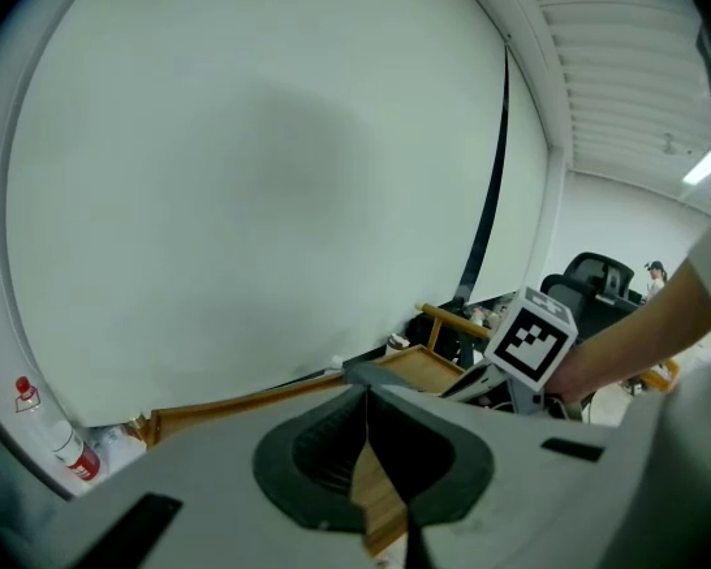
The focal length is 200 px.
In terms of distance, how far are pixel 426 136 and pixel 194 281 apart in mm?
803

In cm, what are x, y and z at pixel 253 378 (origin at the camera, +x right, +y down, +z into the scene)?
(-28.4, 25.9, 48.0)

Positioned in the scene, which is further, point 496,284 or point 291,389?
point 496,284

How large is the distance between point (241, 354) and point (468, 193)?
1120 millimetres

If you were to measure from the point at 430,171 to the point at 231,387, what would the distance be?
942 millimetres

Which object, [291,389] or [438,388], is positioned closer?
[291,389]

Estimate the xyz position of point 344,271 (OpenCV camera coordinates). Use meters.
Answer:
(-0.032, -0.038, 0.566)

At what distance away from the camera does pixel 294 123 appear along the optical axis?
349 mm

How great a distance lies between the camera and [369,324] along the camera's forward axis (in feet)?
2.32

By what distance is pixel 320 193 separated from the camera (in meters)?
0.45

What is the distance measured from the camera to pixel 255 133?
315 millimetres

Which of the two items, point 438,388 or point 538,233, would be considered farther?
point 538,233

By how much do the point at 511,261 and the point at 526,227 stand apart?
18.55 inches

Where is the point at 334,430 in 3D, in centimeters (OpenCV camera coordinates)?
(-1.0, 6.5, 7.5)

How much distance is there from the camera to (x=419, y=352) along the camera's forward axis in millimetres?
542

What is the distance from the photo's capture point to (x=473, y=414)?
2.48 inches

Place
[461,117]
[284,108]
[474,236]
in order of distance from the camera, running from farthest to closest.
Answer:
[474,236] → [461,117] → [284,108]

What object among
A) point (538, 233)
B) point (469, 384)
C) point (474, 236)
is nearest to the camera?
point (469, 384)

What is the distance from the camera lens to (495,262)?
121.9 cm

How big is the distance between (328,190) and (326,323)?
0.38m

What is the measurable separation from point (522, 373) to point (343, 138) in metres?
0.56

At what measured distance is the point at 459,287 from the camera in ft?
3.65

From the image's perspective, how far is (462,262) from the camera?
1030 mm
